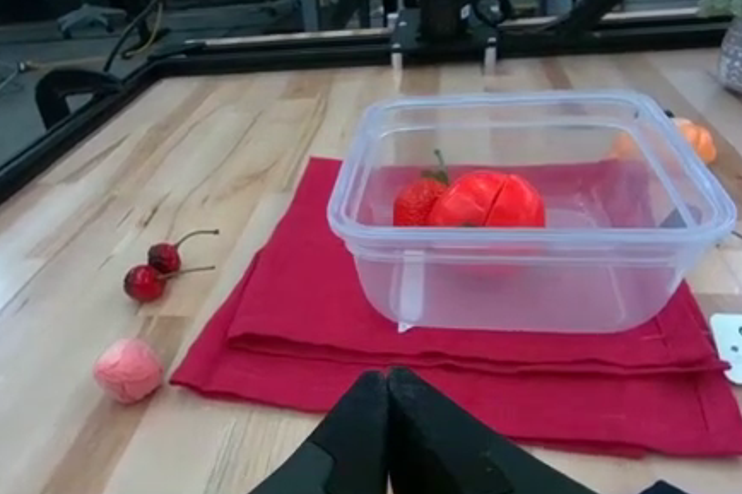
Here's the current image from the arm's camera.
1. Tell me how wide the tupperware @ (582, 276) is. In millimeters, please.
I'd say 175 millimeters.
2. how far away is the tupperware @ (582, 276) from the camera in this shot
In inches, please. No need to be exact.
I'd say 10 inches.
